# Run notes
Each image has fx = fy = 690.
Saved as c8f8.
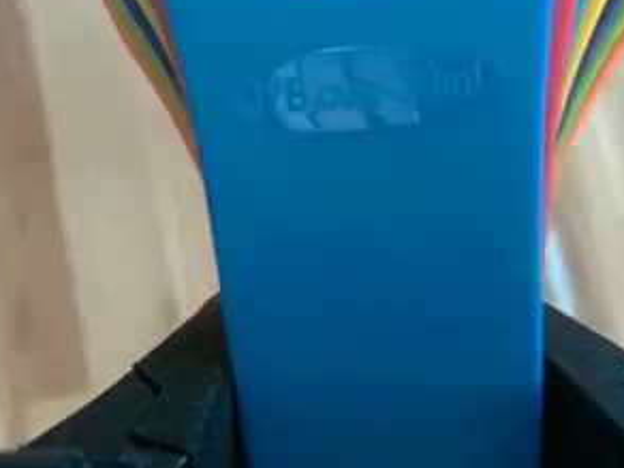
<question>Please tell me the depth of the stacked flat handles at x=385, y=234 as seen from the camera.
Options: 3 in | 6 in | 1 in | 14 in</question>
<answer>3 in</answer>
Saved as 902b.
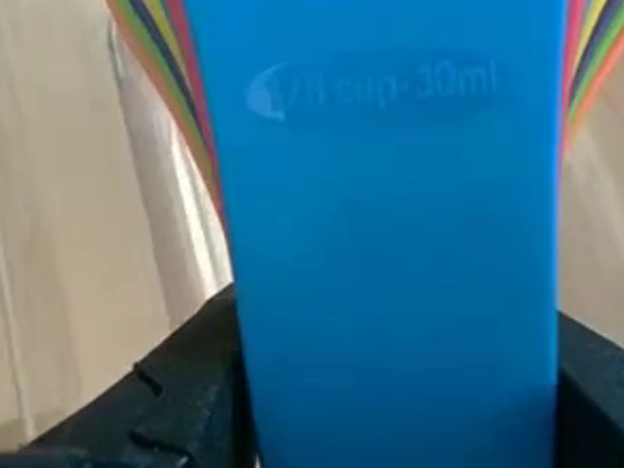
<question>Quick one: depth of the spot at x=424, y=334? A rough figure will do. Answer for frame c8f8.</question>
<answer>3 in.</answer>
